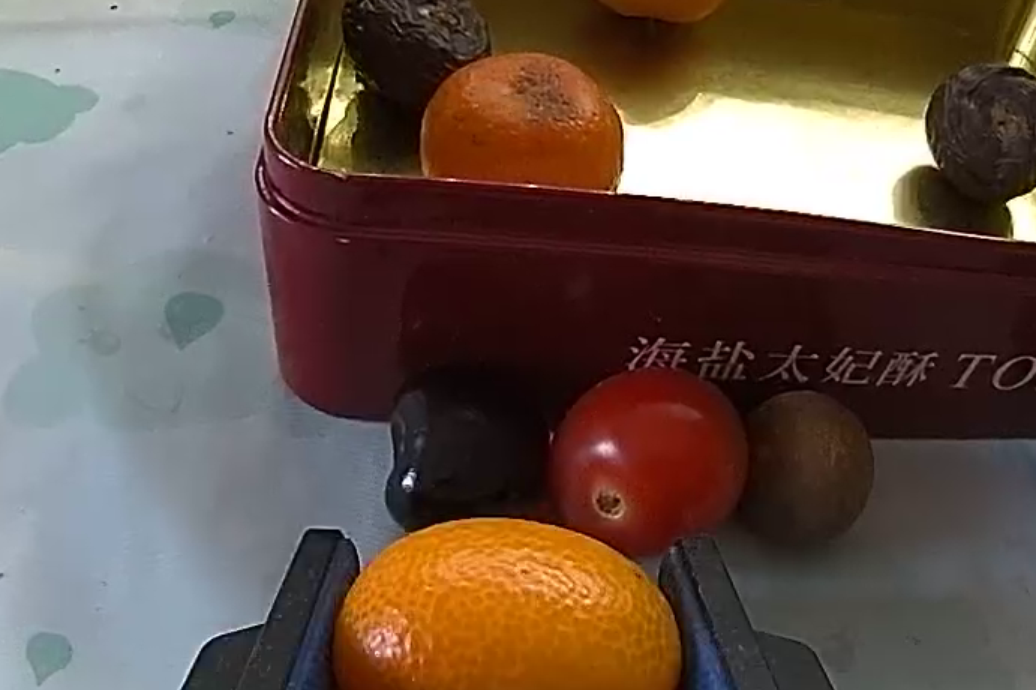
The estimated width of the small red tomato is 1.2in.
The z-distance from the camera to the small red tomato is 5.1in.
